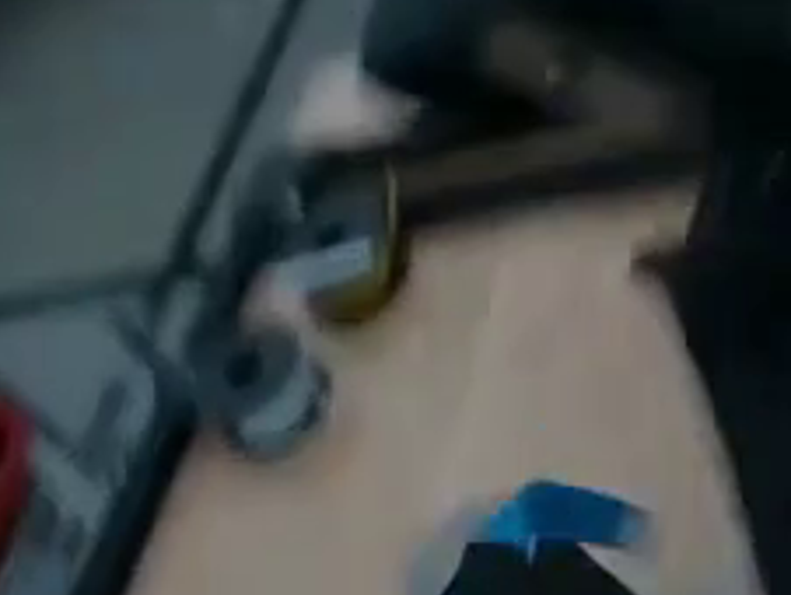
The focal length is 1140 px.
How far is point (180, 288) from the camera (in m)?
2.01
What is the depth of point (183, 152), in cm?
228.1
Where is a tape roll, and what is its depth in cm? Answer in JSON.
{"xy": [267, 386], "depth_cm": 57.6}
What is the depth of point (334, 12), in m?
2.34
